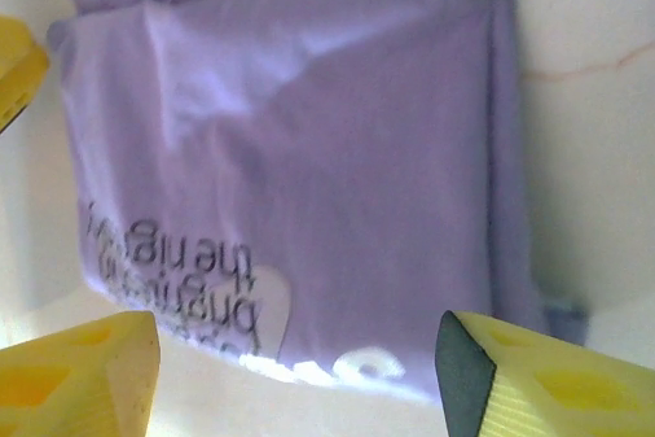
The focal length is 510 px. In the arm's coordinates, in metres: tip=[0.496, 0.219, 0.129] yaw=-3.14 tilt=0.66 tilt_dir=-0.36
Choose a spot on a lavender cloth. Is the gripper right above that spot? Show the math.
Lavender cloth: at (288, 57)
Spot straight below the gripper: (446, 217)
Error right in the picture ≈ -0.061 m
Error up in the picture ≈ 0.044 m
Picture right, in the arm's axes = (cos(yaw), sin(yaw)) = (cos(-3.14), sin(-3.14)) = (-1.000, -0.002)
Picture up, in the arm's axes = (-sin(yaw), cos(yaw)) = (0.002, -1.000)
Move = error right · picture right + error up · picture up = -0.061 · (-1.000, -0.002) + 0.044 · (0.002, -1.000) = (0.061, -0.044) m
Goal = tip + move = (0.496, 0.219) + (0.061, -0.044) = (0.557, 0.175) m
Length of the move = √(0.061² + (-0.044)²) = 0.075 m
Lined up (within 0.02 m)? 0.075 ≥ 0.02, so no
